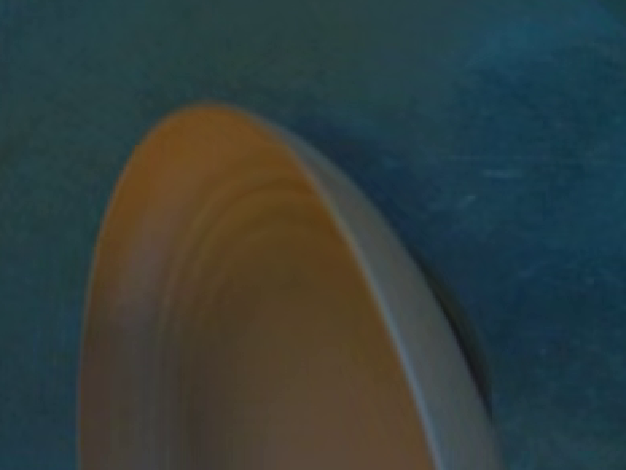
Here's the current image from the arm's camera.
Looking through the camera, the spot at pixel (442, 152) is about 261 mm away.
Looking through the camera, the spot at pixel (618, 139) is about 250 mm away.
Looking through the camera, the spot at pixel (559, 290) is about 256 mm away.
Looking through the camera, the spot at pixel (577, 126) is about 252 mm away.
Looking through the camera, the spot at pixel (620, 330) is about 253 mm away.
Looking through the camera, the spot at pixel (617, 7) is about 248 mm away.
